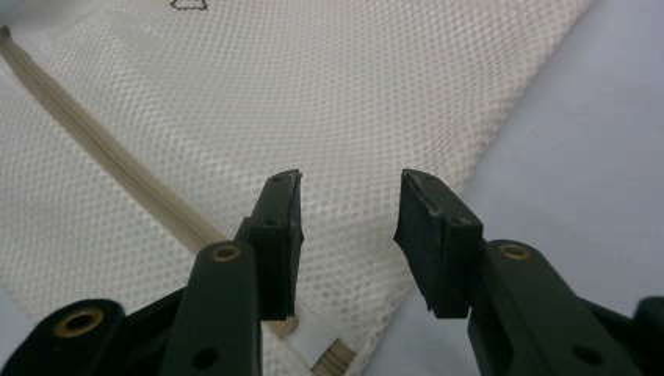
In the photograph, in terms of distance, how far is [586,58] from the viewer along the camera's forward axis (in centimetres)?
15.6

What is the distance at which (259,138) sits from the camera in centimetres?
16.6

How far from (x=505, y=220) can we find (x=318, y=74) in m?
0.113

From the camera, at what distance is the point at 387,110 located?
0.161 meters

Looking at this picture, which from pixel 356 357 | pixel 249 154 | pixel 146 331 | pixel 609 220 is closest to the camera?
pixel 146 331

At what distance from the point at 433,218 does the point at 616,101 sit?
0.427 feet

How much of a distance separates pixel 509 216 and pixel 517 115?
0.160 ft

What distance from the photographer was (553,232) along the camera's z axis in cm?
12.9

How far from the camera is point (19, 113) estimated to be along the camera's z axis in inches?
7.67

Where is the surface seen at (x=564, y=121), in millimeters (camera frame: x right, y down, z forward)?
(102, -29, 146)

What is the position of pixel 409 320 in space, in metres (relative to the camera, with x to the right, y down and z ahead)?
(0.029, 0.049, 0.126)

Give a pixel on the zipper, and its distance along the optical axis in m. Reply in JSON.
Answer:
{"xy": [118, 168], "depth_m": 0.170}

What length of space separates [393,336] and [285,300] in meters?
0.067

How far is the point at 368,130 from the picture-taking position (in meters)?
0.157

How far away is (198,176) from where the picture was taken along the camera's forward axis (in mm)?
162

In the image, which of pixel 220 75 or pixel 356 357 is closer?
pixel 356 357

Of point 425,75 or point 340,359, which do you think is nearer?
point 340,359

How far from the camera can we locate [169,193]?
0.163m
